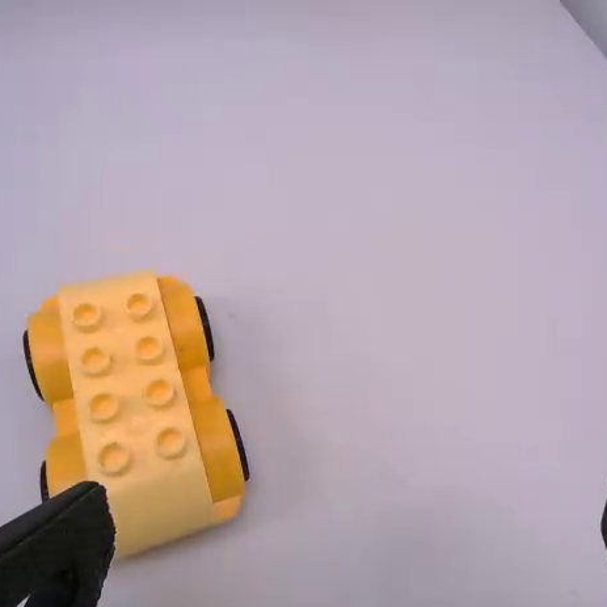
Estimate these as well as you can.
Must the end effector translate rightward to align with the studded yellow block located at [118, 357]? (yes/no)
Answer: no
If the gripper moves 4 inches in the direction it points, is it still short of the studded yellow block located at [118, 357], or not? (yes/no)
Answer: no
